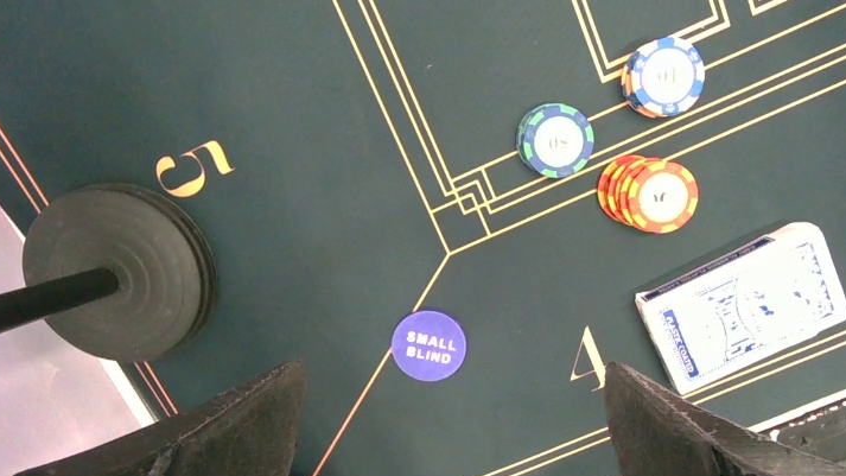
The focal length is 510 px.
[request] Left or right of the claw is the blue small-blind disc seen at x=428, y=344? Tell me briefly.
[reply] The blue small-blind disc seen at x=428, y=344? left.
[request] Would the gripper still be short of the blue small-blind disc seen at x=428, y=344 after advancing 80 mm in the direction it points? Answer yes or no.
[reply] yes
